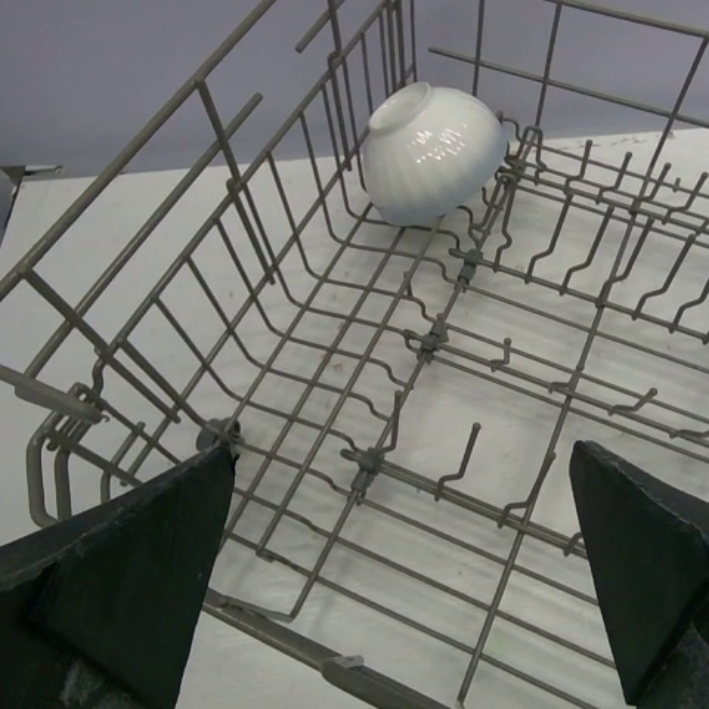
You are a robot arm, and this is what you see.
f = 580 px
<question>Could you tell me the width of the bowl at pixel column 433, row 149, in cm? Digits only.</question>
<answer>11.2</answer>
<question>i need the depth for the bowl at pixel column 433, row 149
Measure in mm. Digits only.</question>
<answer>413</answer>
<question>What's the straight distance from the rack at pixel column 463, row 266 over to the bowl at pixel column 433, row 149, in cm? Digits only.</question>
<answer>9.6</answer>
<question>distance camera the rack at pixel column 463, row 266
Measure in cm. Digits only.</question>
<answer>46.8</answer>
